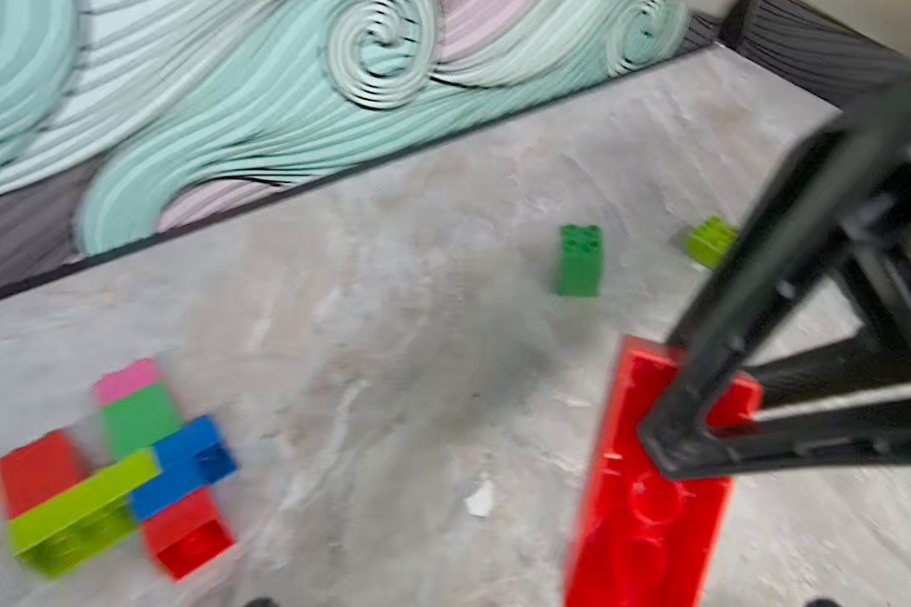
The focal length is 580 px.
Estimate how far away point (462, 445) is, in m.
0.36
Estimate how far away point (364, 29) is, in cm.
52.4
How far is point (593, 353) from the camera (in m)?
0.41
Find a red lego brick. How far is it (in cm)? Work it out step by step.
Location: (644, 518)
Endpoints: (588, 474), (726, 510)
Apparent span = √((726 - 588)² + (510 - 474)²) = 143 px
True span ≈ 3.6 cm
Depth = focal length × true span / apparent span = 580 × 3.6 / 143 = 14.6 cm
